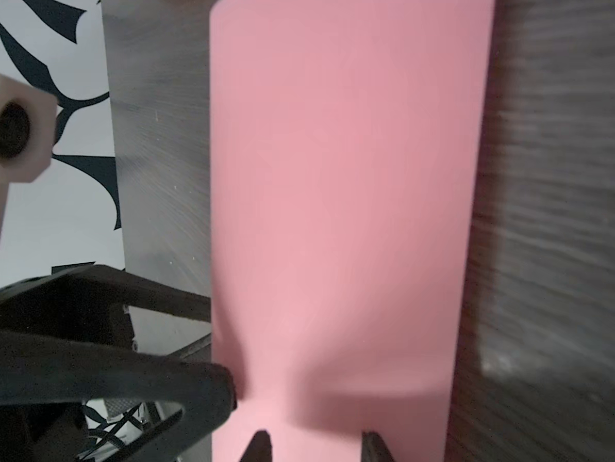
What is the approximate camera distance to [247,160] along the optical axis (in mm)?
106

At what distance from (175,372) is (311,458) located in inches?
2.00

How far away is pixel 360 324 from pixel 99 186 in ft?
1.98

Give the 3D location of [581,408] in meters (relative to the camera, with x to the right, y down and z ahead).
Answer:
(0.055, 0.033, 0.065)

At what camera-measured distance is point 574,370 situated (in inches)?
2.60

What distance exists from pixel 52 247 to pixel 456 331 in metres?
0.66

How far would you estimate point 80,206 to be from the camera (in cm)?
57.1

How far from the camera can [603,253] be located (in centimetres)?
6.1

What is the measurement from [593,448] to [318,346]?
0.216 ft

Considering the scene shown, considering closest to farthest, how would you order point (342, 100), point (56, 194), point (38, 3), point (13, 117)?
point (342, 100) → point (13, 117) → point (38, 3) → point (56, 194)

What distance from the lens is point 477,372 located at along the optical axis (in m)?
0.08

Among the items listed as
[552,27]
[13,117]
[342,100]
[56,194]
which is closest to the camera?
[552,27]

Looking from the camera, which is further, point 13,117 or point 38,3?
point 38,3

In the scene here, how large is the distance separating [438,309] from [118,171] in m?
0.52

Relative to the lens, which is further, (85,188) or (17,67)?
(85,188)

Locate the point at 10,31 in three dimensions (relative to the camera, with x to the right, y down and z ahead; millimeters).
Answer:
(-387, -243, 478)

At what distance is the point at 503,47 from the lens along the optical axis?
70mm

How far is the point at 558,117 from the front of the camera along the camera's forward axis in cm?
6.5

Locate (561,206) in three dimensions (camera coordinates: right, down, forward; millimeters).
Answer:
(49, -4, 66)

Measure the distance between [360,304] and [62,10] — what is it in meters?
0.61

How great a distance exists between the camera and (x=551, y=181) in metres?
0.07

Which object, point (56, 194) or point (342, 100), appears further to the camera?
point (56, 194)

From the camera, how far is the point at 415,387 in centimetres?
9.0
